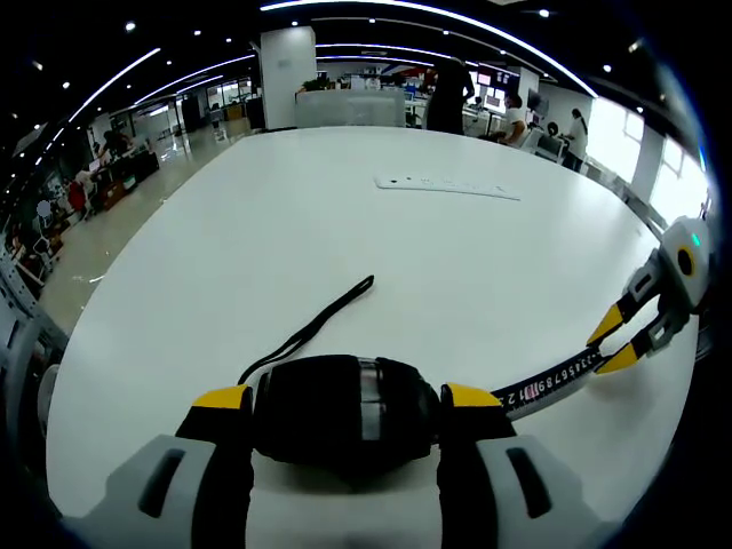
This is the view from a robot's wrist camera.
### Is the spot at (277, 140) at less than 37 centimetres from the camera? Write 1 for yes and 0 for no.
0

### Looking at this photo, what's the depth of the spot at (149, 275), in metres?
0.26 metres

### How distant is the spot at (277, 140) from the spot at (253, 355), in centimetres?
79 centimetres

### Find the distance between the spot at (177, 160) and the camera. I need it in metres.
3.04 metres

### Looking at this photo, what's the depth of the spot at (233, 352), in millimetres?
184 millimetres

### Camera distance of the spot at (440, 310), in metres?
0.21 metres

